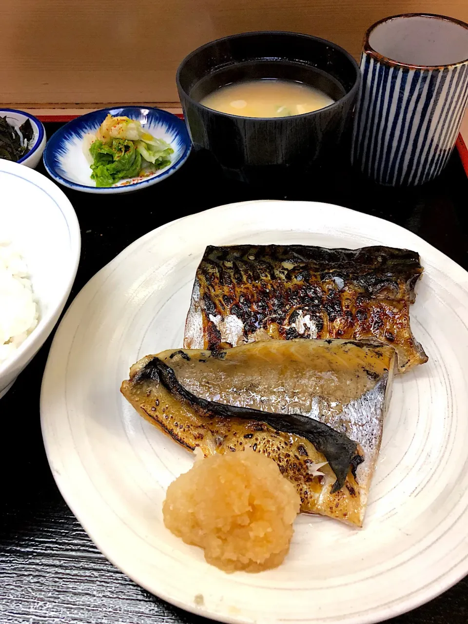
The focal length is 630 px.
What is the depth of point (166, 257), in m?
0.37
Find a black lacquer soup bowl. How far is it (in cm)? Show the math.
Location: (269, 134)
Edges: (180, 100), (352, 107)
Apparent span = √((352 - 180)² + (107 - 100)²) = 172 px
Real span ≈ 10.7 cm
Distance = focal length · real span / apparent span = 630 · 10.7 / 172 = 39.2 cm
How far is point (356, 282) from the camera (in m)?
0.33
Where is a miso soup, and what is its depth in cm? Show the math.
Location: (266, 98)
Edges: (200, 100), (331, 98)
Apparent span = √((331 - 200)² + (100 - 98)²) = 131 px
Real span ≈ 8.7 cm
Distance = focal length · real span / apparent span = 630 · 8.7 / 131 = 41.8 cm
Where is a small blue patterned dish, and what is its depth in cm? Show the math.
Location: (77, 164)
Edges: (44, 161), (187, 135)
Apparent span = √((187 - 44)² + (161 - 135)²) = 145 px
Real span ≈ 10.2 cm
Distance = focal length · real span / apparent span = 630 · 10.2 / 145 = 44.3 cm
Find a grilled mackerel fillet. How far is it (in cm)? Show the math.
Location: (278, 410)
Edges: (130, 375), (381, 435)
Apparent span = √((381 - 130)² + (435 - 375)²) = 258 px
Real span ≈ 12.1 cm
Distance = focal length · real span / apparent span = 630 · 12.1 / 258 = 29.5 cm
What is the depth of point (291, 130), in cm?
36.6
